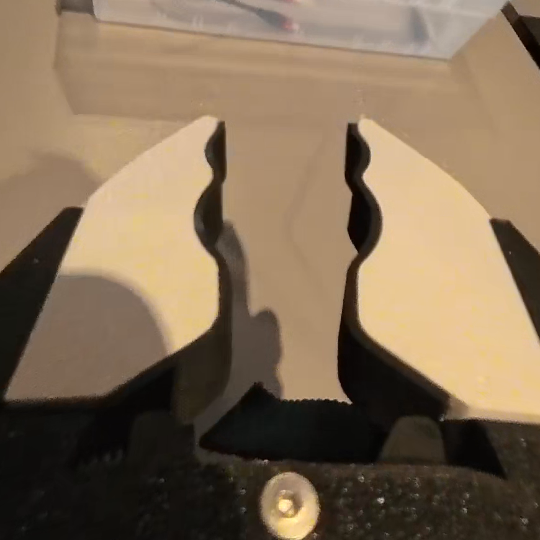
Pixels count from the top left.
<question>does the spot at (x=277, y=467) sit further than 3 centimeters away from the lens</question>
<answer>yes</answer>
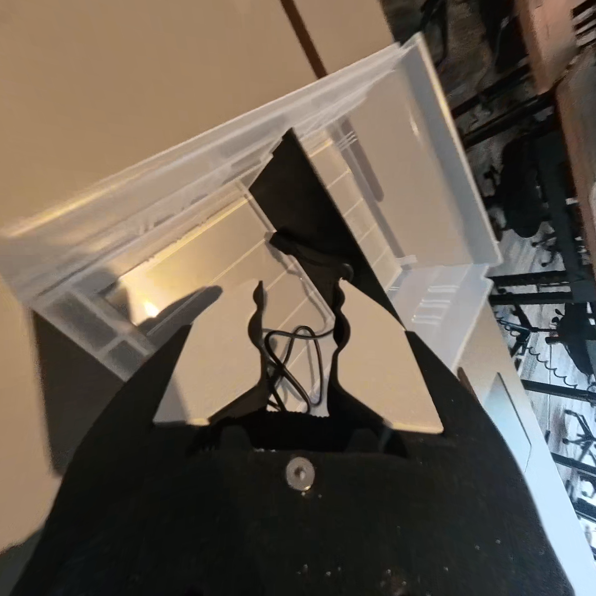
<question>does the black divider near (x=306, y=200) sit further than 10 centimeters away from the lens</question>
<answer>yes</answer>
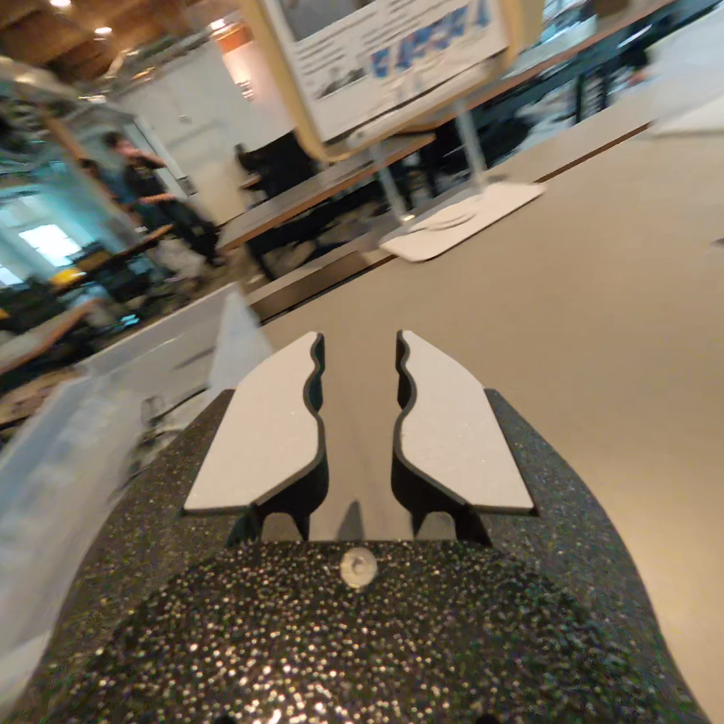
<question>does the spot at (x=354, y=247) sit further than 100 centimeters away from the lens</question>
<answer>no</answer>
